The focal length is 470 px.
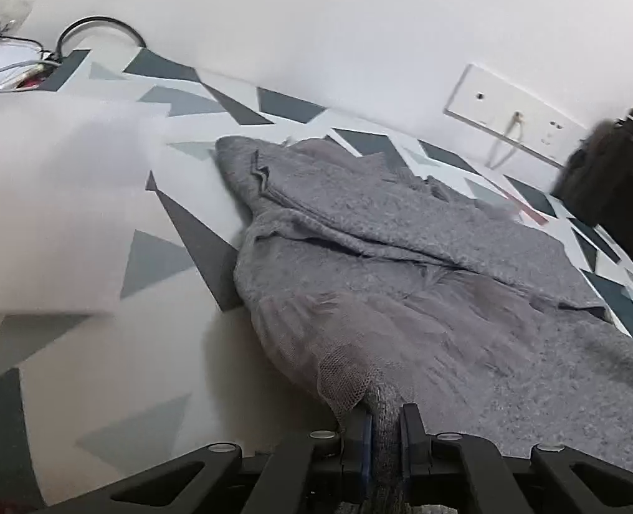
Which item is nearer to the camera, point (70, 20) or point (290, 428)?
point (290, 428)

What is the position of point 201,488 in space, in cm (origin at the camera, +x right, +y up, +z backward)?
(-2.2, -4.0, -7.4)

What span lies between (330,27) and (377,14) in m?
0.070

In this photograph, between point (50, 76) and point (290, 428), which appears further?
point (50, 76)

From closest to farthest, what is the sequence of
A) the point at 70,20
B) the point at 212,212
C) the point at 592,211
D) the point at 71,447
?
1. the point at 71,447
2. the point at 212,212
3. the point at 70,20
4. the point at 592,211

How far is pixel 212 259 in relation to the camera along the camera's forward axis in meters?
0.296

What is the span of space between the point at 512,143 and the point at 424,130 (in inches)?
6.77

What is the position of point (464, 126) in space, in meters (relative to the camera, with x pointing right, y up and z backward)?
(0.240, 0.223, -0.728)

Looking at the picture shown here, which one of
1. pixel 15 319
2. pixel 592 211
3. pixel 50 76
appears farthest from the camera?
pixel 592 211

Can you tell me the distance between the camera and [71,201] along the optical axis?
0.292m

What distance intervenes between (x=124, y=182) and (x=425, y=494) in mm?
315

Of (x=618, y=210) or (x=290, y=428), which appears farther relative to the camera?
(x=618, y=210)

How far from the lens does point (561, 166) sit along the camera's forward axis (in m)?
0.794

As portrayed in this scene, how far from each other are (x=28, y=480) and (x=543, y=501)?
7.07 inches

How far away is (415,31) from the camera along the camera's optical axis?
0.626 meters

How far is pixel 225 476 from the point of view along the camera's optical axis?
0.266 ft

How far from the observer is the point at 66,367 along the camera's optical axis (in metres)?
0.192

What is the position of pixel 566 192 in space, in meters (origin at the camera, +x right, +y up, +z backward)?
(0.477, 0.135, -0.800)

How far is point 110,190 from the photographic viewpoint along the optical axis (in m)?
0.317

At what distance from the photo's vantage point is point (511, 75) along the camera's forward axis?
68.1 centimetres

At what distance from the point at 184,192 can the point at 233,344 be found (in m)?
0.154

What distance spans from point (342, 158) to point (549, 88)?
0.493 m

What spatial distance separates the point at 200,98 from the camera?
0.527 m
